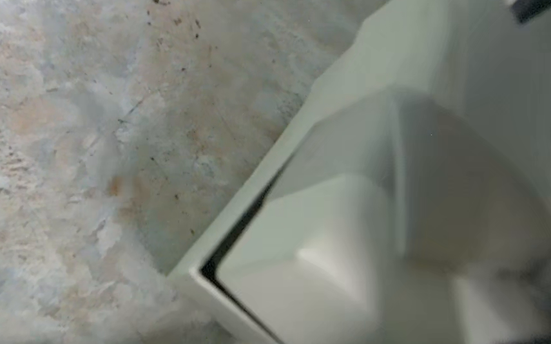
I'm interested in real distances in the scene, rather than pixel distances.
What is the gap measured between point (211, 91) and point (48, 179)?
0.052 m

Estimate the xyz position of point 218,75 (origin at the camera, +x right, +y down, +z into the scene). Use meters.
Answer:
(-0.018, -0.028, 0.130)

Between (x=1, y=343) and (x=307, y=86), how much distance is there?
0.107m

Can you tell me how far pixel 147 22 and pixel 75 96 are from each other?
0.104ft

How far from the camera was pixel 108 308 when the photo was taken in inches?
4.09

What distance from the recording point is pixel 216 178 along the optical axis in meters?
0.122

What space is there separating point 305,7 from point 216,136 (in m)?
0.054

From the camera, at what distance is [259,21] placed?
13.9 cm

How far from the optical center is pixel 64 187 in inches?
4.18

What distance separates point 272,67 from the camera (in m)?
0.137

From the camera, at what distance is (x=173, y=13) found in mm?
129

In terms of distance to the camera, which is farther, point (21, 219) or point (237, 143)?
point (237, 143)

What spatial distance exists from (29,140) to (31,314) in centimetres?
4.2

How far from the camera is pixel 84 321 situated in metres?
0.101

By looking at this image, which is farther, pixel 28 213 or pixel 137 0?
pixel 137 0

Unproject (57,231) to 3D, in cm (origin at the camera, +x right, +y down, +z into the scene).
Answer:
(-5.6, 1.5, 10.3)

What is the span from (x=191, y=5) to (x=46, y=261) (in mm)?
83

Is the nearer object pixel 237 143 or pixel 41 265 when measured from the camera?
pixel 41 265

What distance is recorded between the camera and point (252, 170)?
12.7 cm

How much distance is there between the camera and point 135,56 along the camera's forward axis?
0.398 feet

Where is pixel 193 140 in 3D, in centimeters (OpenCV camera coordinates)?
(-2.4, -0.8, 12.2)
